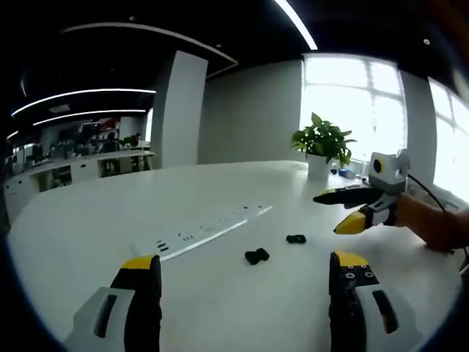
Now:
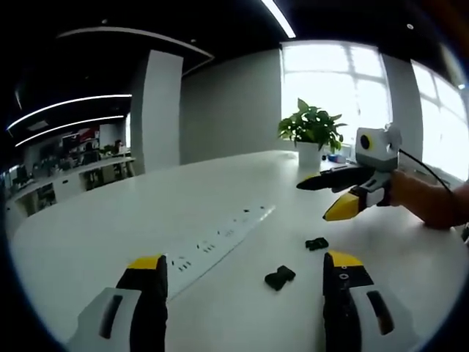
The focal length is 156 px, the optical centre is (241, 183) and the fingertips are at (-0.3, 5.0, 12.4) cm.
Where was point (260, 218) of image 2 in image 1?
[256, 214]
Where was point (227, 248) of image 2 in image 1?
[224, 231]
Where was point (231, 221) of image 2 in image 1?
[231, 214]
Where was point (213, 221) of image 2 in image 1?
[215, 214]
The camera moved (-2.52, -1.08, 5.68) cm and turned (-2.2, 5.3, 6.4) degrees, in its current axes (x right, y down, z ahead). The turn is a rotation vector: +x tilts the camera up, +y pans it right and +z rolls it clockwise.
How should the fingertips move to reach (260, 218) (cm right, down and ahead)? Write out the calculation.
Same point in image 1: (256, 214)
Lens distortion: small
With the camera's turn undone = (256, 214) rotated by (2.2, -5.3, -6.4) degrees = (244, 207)
Shift in x = 244 - 260 = -16 px
Pixels from centre = 244 - 241 = 3 px
Depth = (focal length * move right - pixels from centre * move ahead) / shift = (156 * (-2.52) - 3 * 5.68) / (-16) = (-393.12 - 17.04) / (-16) = -410.16 / (-16) = 25.6 cm
Right of the camera: about 3.2 cm
Down from the camera: about 5.9 cm
From the fingertips = (right, down, depth) - fingertips = (3.2, 5.9, 25.6) - (-0.3, 5.0, 12.4) = (3.5, 0.9, 13.2) cm
Between the fingers? no
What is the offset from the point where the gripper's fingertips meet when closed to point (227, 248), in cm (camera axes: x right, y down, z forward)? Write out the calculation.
Same point in image 1: (224, 231)
Lens distortion: too large to triangulate
Estimated depth: about 18.7 cm
Right of the camera: about -1.8 cm
Down from the camera: about 8.3 cm
From the fingertips = (right, down, depth) - fingertips = (-1.8, 8.3, 18.7) - (-0.3, 5.0, 12.4) = (-1.5, 3.3, 6.3) cm
Between the fingers? no
